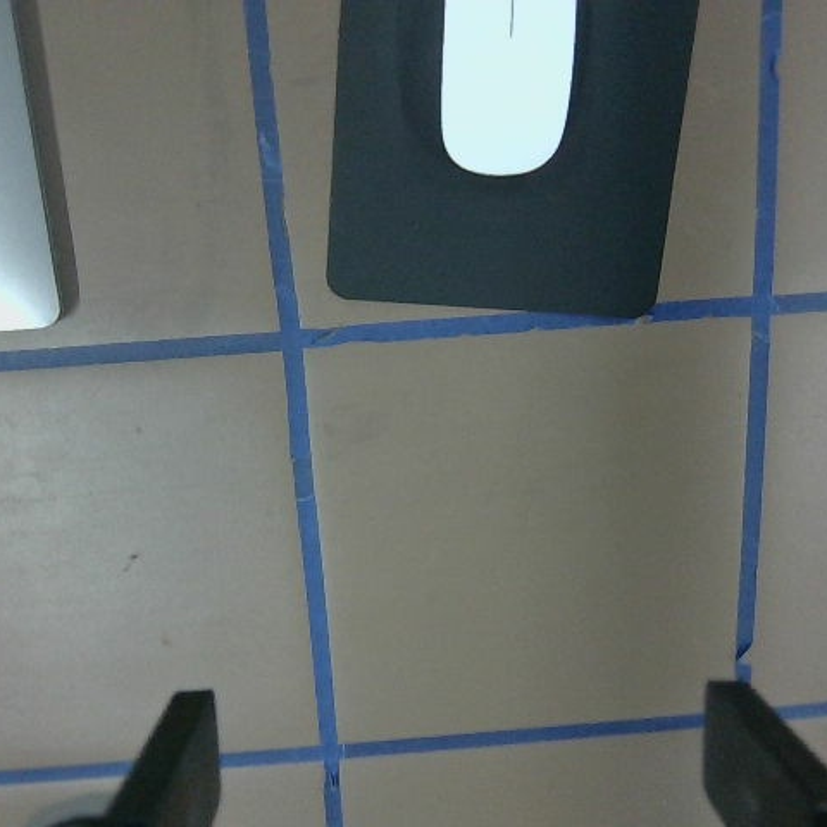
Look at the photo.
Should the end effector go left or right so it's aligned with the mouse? Right
